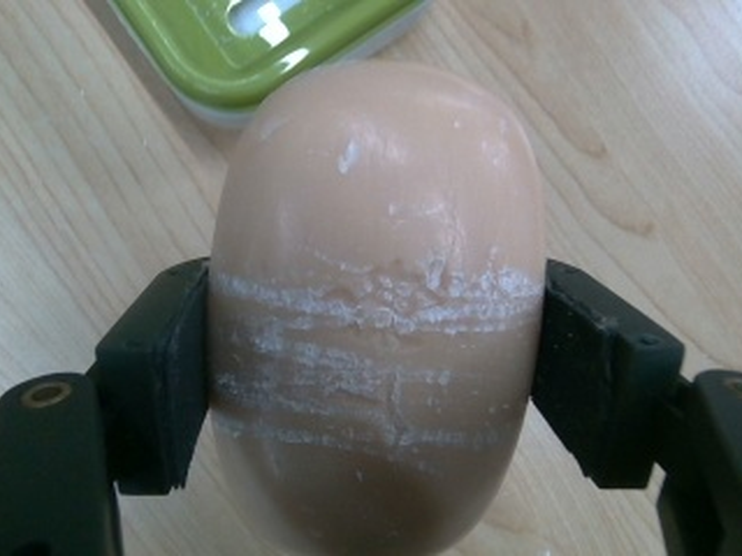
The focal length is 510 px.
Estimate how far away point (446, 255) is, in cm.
7.4
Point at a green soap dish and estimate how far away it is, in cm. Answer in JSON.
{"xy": [228, 47], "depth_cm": 14.2}
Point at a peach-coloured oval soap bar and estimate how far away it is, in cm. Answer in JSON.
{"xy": [376, 267], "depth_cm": 7.4}
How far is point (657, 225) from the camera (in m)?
0.182
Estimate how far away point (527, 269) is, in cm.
8.0
